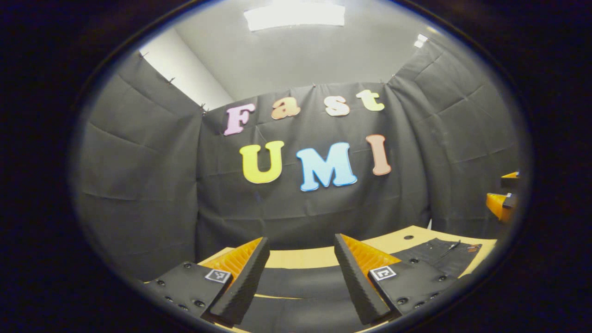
Is it the pale wooden table seen at 300,256 or the spot at pixel 296,130 that's farther from the camera?
(a) the spot at pixel 296,130 (b) the pale wooden table seen at 300,256
Answer: a
Report the point-to-point distance between the pale wooden table seen at 300,256 and the spot at pixel 285,169.
(a) 15.7 cm (b) 71.4 cm (c) 33.4 cm
Answer: b
What's the distance to the spot at pixel 404,214 from the camera position?
(a) 88.9 cm (b) 189.0 cm (c) 401.9 cm
Answer: a
The spot at pixel 278,137 and the spot at pixel 380,166: which one is nearer to the camera?
(a) the spot at pixel 278,137 (b) the spot at pixel 380,166
Answer: b
